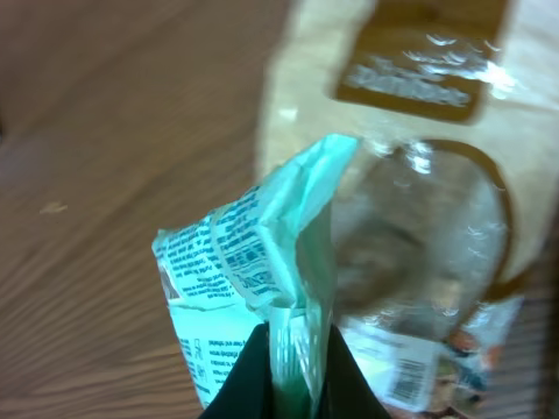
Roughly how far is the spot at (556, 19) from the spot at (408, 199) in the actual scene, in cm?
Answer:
I get 10.1 cm.
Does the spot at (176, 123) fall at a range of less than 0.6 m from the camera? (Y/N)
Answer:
Y.
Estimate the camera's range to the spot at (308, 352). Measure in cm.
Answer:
6.9 cm from the camera.
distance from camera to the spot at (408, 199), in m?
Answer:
The depth is 0.169 m.
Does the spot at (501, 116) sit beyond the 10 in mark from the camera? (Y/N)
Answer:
N.
